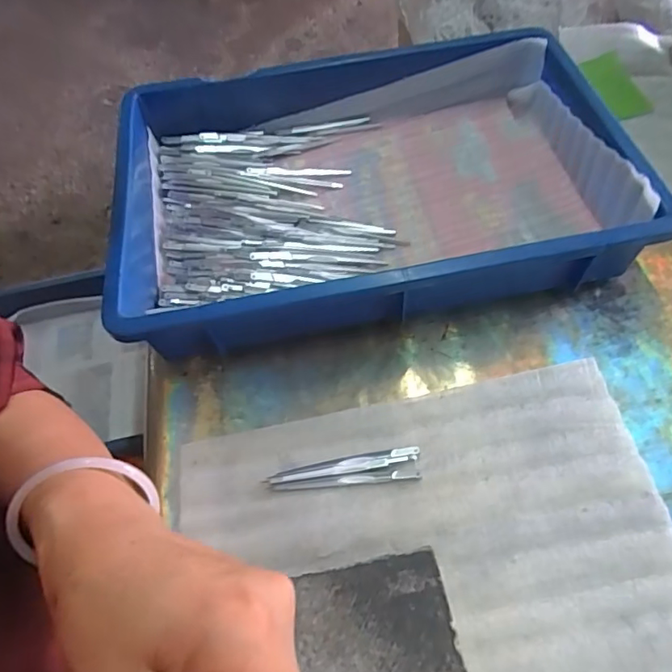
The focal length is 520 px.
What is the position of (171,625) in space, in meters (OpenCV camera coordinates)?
(-0.051, 0.091, 0.168)

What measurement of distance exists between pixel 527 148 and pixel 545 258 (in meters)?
0.215

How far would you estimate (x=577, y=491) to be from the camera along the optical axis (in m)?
0.351

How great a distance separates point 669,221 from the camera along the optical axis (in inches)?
14.71

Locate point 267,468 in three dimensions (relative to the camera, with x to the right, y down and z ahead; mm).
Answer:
(-49, 95, 382)

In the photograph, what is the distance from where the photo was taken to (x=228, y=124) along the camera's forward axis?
55.0 cm

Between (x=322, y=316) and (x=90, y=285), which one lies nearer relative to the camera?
(x=322, y=316)

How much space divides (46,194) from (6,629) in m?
1.449

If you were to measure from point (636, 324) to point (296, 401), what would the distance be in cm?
28.4

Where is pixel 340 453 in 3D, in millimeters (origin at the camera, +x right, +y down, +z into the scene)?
(4, 85, 383)

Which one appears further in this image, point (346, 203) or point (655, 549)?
point (346, 203)

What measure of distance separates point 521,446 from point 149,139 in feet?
1.479

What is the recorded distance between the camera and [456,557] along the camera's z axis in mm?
337

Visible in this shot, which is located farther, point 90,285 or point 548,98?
point 90,285

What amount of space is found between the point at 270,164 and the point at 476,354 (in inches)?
11.19

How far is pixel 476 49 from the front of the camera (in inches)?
20.48

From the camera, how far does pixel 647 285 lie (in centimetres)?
43.8

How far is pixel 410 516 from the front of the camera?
353 mm

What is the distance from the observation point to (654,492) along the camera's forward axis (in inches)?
13.69

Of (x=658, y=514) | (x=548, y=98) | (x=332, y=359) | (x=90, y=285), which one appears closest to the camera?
(x=658, y=514)

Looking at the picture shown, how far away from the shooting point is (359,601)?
28.1cm

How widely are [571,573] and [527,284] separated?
21.0 cm

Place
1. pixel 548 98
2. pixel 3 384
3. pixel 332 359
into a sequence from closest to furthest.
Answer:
pixel 3 384 → pixel 332 359 → pixel 548 98
